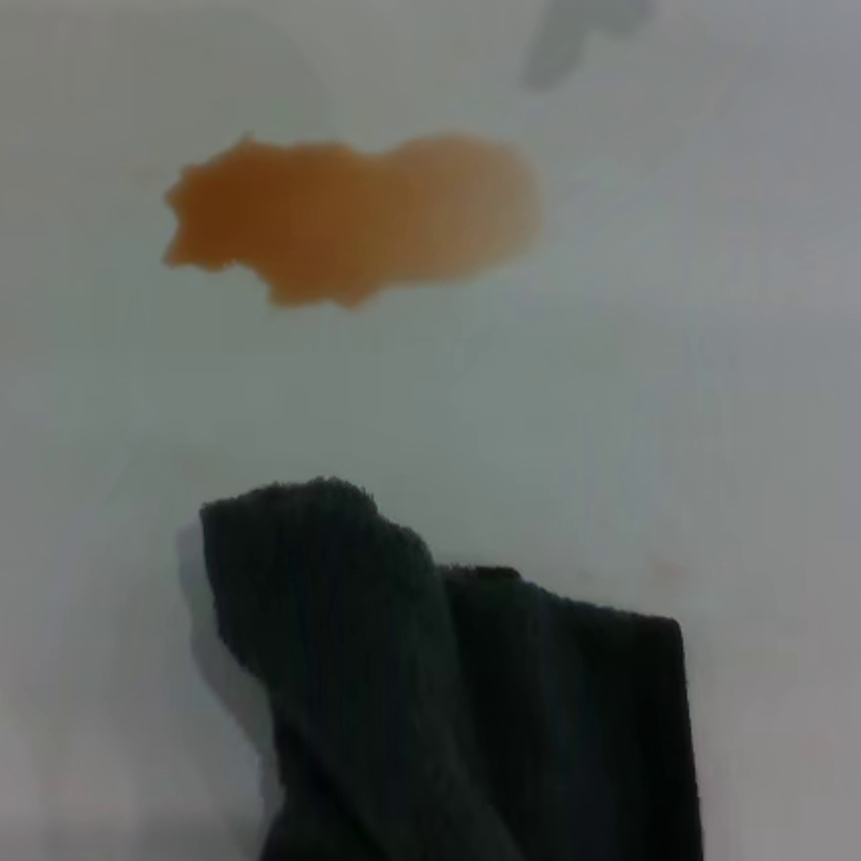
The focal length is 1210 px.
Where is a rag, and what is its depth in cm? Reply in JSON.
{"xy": [446, 704], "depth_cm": 19.6}
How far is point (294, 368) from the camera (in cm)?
24.8
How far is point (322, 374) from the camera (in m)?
0.248
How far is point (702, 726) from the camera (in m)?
0.221
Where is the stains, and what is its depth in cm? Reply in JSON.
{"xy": [348, 218], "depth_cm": 26.4}
